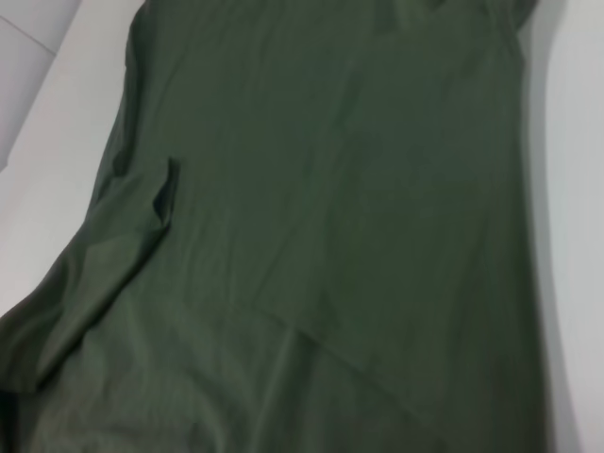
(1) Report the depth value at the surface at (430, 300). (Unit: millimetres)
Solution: I'd estimate 269 mm.
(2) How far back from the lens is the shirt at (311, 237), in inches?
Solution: 13.3 in or so.
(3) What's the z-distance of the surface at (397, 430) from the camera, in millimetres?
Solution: About 258 mm.
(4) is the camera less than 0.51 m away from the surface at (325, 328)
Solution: yes
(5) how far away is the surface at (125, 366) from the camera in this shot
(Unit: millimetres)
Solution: I'd say 406 mm.
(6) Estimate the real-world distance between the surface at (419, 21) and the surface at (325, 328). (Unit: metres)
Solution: About 0.197 m.
